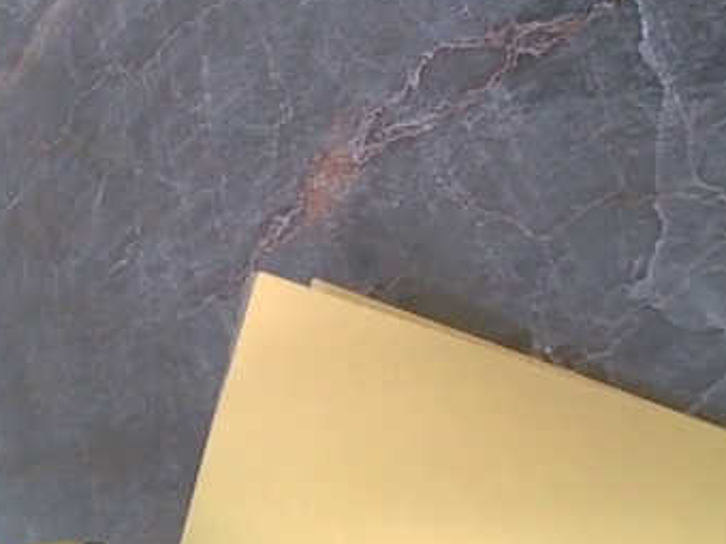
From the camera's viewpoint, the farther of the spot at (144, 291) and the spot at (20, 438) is the spot at (20, 438).
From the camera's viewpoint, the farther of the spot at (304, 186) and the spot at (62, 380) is the spot at (62, 380).
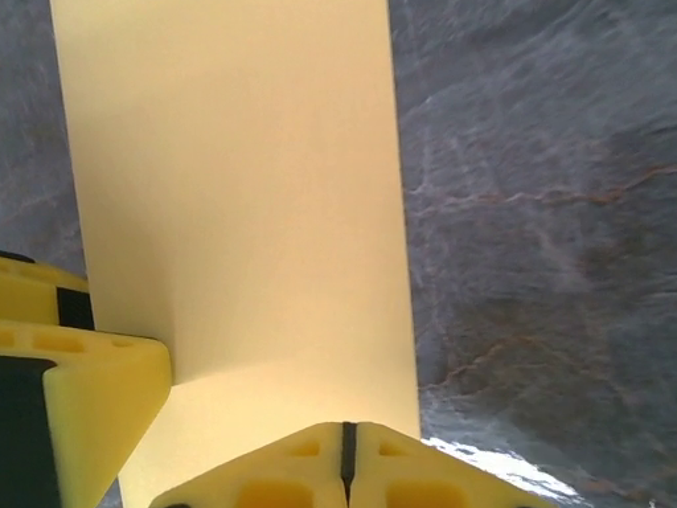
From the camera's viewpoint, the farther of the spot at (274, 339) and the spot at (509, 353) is the spot at (274, 339).
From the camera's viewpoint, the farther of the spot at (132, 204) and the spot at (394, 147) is the spot at (132, 204).
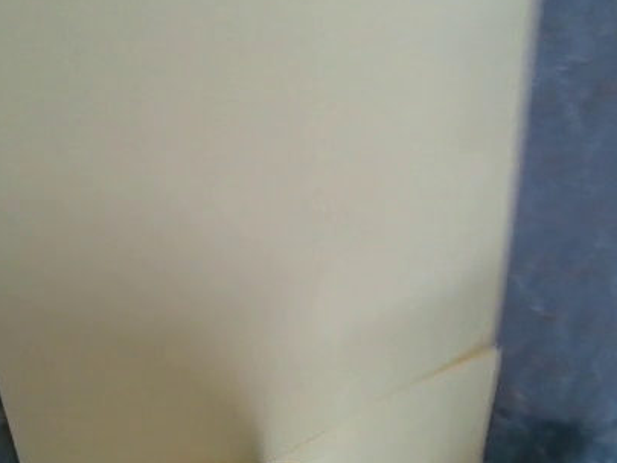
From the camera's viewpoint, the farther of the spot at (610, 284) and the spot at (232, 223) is the spot at (610, 284).
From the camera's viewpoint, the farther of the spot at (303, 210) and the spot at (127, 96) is the spot at (303, 210).
